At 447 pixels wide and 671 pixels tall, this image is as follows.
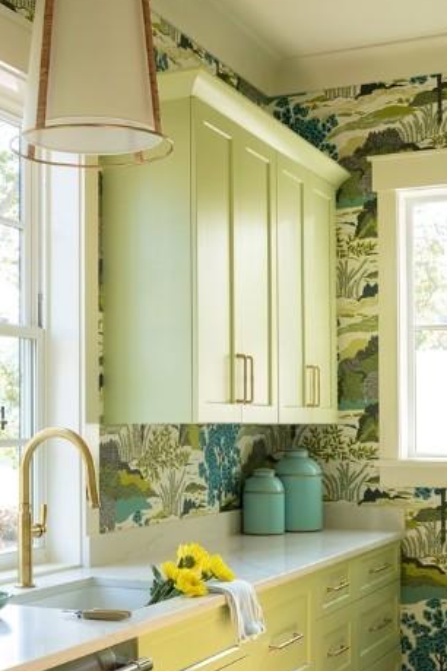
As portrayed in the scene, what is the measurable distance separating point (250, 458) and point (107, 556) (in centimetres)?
133

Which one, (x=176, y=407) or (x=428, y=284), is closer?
(x=176, y=407)

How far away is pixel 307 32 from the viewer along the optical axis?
445cm

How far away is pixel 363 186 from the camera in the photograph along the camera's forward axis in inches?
186

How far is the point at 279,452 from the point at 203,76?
1.97m

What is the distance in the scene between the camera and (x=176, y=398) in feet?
10.7

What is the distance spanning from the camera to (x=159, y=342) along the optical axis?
10.9ft

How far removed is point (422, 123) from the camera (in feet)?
15.1

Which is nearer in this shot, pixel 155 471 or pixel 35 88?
pixel 35 88

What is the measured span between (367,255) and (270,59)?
948mm

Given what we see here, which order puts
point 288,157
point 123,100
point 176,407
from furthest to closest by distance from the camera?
point 288,157 → point 176,407 → point 123,100

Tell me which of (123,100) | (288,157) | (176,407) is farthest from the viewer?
(288,157)

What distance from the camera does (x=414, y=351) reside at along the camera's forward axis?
4646 mm

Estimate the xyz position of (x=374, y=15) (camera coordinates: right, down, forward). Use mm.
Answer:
(588, -1245, 4285)

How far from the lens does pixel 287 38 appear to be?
177 inches

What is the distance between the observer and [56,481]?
321 cm

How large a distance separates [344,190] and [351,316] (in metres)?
0.55

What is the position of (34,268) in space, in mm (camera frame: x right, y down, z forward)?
(-575, -203, 3216)

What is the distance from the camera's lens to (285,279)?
410 centimetres

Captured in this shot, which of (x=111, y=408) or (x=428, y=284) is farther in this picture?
(x=428, y=284)

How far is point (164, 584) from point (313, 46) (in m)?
2.71

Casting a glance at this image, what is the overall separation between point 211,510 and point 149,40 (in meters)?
2.25

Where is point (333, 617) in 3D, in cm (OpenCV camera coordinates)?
(38, 97, 361)
